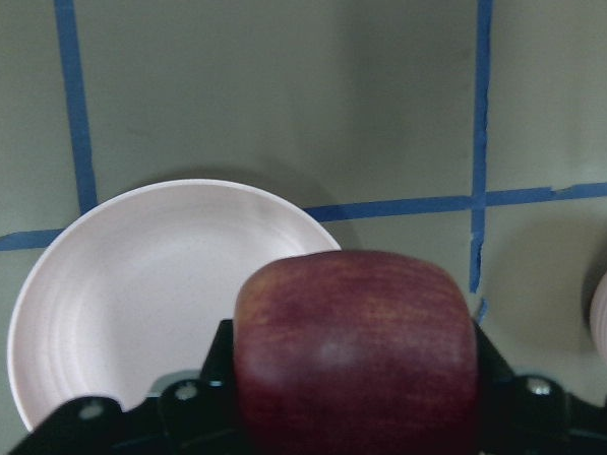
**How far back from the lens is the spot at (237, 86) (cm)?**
It's about 27.3 centimetres away.

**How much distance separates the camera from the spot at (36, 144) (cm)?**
26.1 centimetres or so.

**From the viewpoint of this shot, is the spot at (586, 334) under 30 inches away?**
yes

